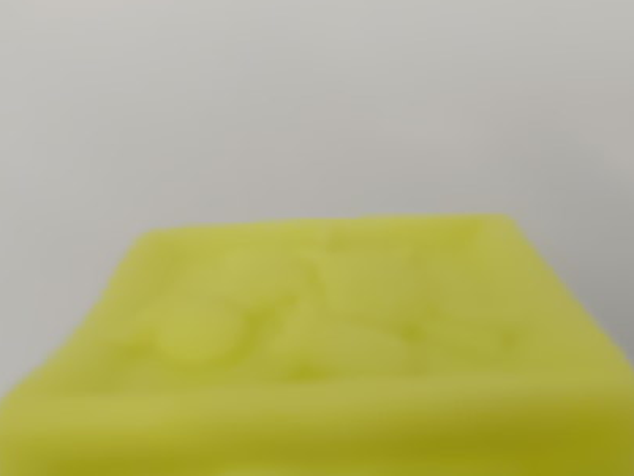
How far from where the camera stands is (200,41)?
28.5 cm

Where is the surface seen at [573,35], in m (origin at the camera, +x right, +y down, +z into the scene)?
(0.090, -0.071, 0.278)

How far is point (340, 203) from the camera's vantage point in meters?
0.299

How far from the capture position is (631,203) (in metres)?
0.293

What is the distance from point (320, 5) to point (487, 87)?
2.61 inches

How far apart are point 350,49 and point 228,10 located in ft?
0.147

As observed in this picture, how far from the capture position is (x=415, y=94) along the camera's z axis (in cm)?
28.7

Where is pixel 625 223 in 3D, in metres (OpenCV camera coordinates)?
(0.115, -0.005, 0.295)

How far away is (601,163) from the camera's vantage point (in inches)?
11.42

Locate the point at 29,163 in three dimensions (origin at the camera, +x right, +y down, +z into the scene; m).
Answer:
(-0.106, -0.028, 0.300)

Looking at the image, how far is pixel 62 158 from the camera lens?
29.9 cm

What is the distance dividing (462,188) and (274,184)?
7.0 cm

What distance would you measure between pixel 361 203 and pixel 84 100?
0.108 metres

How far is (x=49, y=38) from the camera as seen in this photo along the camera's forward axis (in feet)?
0.940

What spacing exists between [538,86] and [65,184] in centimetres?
17.7

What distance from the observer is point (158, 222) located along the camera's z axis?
30.5cm

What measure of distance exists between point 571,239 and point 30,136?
0.204m

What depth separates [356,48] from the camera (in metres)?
0.283
